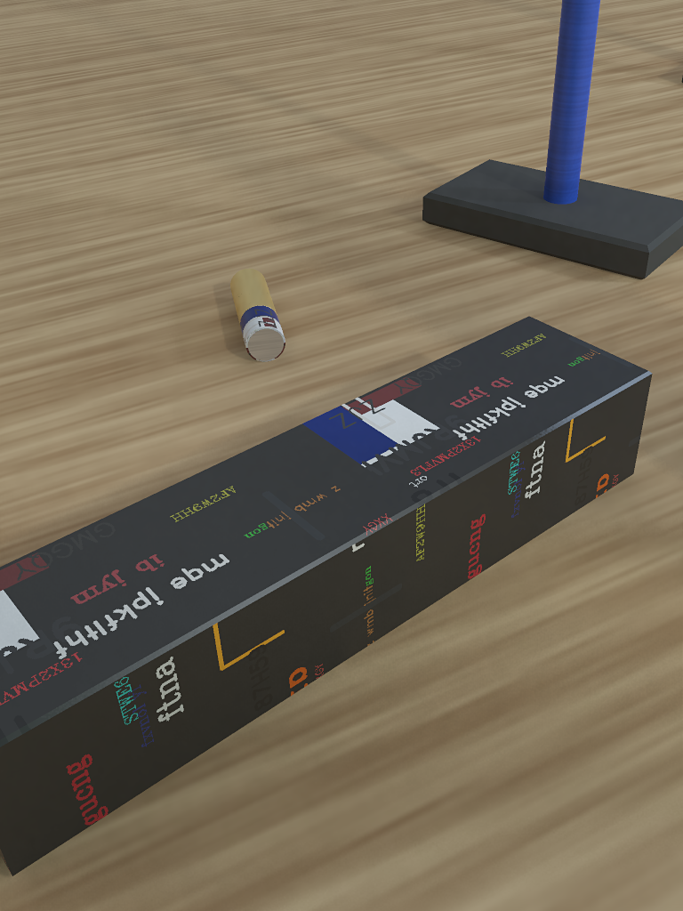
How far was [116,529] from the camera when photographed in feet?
0.69

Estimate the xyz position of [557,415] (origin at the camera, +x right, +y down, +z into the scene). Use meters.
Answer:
(0.056, -0.010, 0.243)

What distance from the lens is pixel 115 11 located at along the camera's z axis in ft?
2.80

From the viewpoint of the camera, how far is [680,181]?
46.9 centimetres

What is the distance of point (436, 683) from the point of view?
0.720ft

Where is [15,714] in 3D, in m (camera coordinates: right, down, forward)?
(-0.059, 0.047, 0.171)

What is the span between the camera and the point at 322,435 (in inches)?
9.41

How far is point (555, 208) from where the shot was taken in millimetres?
408

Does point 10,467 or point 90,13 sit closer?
point 10,467

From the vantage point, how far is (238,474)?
0.23 metres

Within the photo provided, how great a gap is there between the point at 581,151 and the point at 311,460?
241 mm

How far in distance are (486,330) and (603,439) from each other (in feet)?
0.35

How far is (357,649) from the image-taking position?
0.742 ft

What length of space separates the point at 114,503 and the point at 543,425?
126 millimetres

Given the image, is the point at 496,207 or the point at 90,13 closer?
the point at 496,207

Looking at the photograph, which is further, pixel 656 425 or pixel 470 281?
pixel 470 281

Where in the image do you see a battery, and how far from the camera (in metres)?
[257,316], 0.339 metres

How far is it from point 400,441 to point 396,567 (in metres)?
0.03
